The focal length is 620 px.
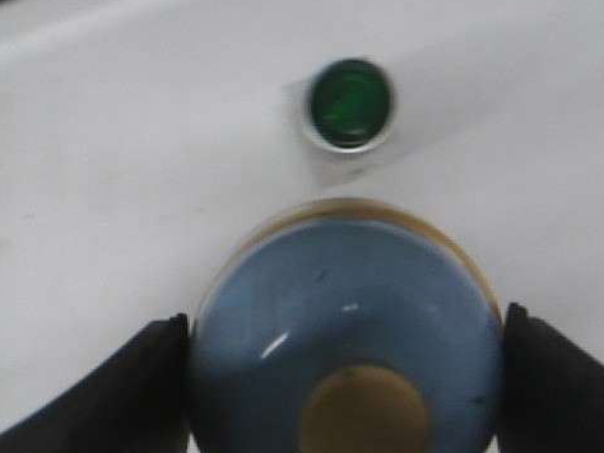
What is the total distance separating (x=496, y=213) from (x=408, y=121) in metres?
0.052

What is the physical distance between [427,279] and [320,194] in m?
0.150

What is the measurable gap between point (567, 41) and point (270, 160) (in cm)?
13.3

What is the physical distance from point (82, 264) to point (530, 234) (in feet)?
0.581

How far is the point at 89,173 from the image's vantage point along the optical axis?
0.246 meters

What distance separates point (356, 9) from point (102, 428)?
0.209 m

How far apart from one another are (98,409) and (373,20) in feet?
0.674

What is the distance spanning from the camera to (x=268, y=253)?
105 millimetres

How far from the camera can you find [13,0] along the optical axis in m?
0.247

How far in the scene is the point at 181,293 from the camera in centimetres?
24.6

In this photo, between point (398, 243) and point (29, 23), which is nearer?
point (398, 243)

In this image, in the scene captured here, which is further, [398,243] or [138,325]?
[138,325]

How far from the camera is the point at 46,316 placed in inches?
9.59

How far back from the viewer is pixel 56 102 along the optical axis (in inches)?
9.71

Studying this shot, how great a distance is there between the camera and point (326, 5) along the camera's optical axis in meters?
0.251

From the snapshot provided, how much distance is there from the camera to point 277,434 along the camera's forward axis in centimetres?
9.8

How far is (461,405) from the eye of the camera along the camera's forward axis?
99mm

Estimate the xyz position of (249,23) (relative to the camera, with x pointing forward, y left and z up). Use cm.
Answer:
(25.0, 2.1, 8.1)

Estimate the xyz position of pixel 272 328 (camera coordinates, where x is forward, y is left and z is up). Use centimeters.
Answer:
(9.8, 0.5, -1.6)

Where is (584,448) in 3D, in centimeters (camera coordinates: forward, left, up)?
(8.3, -3.8, -3.0)

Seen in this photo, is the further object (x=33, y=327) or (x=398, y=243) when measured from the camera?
(x=33, y=327)
